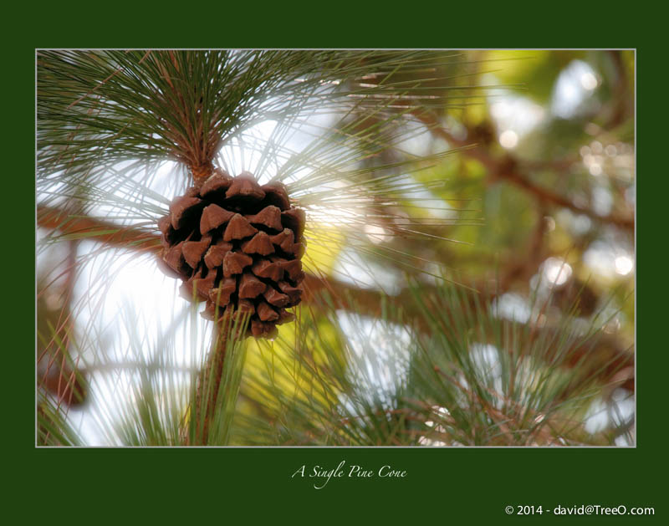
How broad is the pine cone at column 237, row 249, in cm? Leave out the unit. 8.8
what depth is the pine cone at column 237, row 249 at
[cm] Leave out the unit. 59.5
